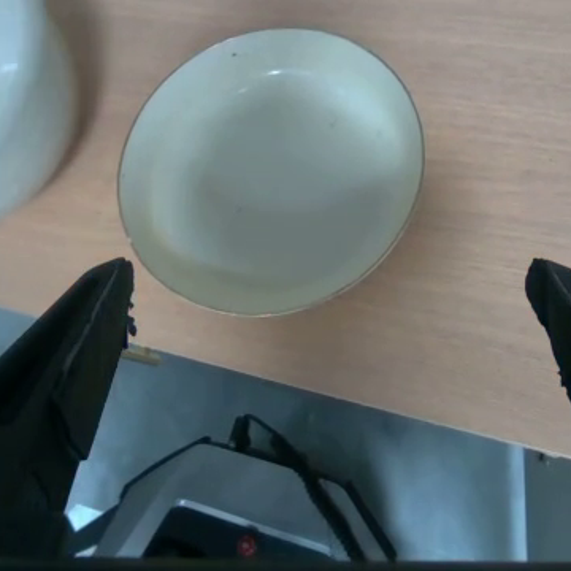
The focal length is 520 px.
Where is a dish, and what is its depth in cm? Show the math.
Pixel: (272, 167)
Edges: (131, 242), (412, 101)
Apparent size = sqrt((412 - 131)**2 + (242 - 101)**2) = 314 px
Actual size ~ 14.6 cm
Depth = focal length * actual size / apparent size = 520 * 14.6 / 314 = 24.2 cm
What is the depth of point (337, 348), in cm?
24.3
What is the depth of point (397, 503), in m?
0.913
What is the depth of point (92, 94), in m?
0.303
